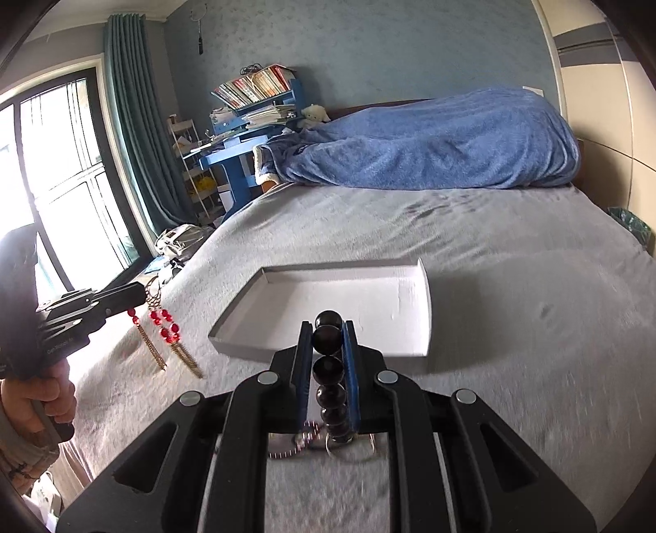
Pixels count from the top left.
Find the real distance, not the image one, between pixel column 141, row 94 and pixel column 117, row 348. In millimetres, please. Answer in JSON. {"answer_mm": 2105}
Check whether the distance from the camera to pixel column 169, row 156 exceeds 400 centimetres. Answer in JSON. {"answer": false}
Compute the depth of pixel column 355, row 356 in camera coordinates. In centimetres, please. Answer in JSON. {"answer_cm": 8.7}
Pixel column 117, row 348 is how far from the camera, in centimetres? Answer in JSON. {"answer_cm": 36.7}
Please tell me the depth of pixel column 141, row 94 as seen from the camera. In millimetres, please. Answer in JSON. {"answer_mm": 1258}
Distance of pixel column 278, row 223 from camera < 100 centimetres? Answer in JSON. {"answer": true}
